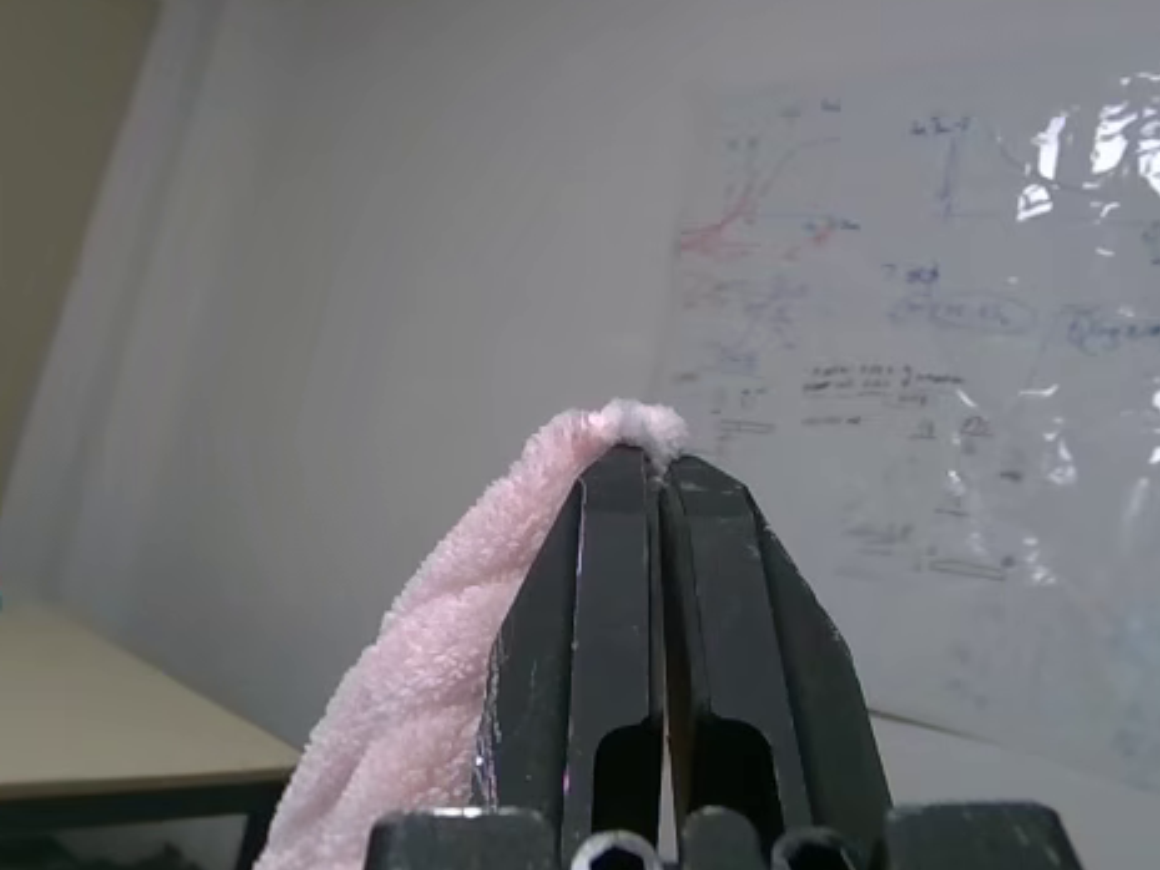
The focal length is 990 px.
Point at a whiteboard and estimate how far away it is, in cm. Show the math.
Position in the image: (1063, 320)
Endpoints: (1006, 61), (1006, 741)
Apparent size = 741 - 61 = 680 px
Physical size ~ 92.9 cm
Distance from the camera = focal length * physical size / apparent size = 990 * 92.9 / 680 = 135.3 cm
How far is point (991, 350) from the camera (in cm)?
131.4
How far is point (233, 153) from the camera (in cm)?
263.2
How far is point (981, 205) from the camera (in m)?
1.367
